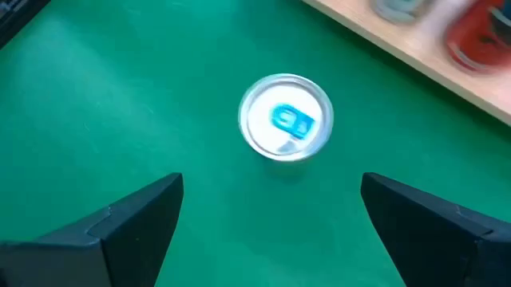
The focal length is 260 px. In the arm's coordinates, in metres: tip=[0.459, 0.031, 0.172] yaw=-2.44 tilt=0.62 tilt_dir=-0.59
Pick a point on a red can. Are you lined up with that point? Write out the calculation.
Red can: at (477, 36)
Spot straight below the gripper: (294, 197)
Gap right in the image: about 0.152 m
Gap up in the image: about 0.124 m
Image right, in the arm's axes = (cos(yaw), sin(yaw)) = (cos(-2.44), sin(-2.44)) = (-0.764, -0.645)
Image up, in the arm's axes = (-sin(yaw), cos(yaw)) = (0.645, -0.764)
Move = gap right * image right + gap up * image up = 0.152 * (-0.764, -0.645) + 0.124 * (0.645, -0.764) = (-0.036, -0.193) m
Target = tip + move = (0.459, 0.031) + (-0.036, -0.193) = (0.423, -0.162) m
Distance to move = sqrt((-0.036)^2 + (-0.193)^2) = 0.196 m
Lined up (within 0.02 m)? 0.196 >= 0.02, so no
